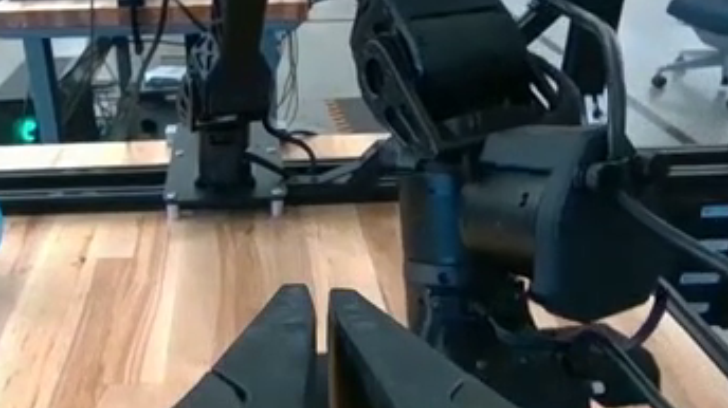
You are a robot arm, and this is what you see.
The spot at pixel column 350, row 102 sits 3.187 m from the camera.
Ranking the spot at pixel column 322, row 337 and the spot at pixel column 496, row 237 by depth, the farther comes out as the spot at pixel column 322, row 337.
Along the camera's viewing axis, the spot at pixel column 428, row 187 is 0.344 m out.
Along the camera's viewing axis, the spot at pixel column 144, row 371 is 0.488 m out.
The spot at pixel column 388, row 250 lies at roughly 0.654 m from the camera.
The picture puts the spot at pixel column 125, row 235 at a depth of 0.651 m.
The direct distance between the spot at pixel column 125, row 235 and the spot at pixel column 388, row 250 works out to 0.255 m.
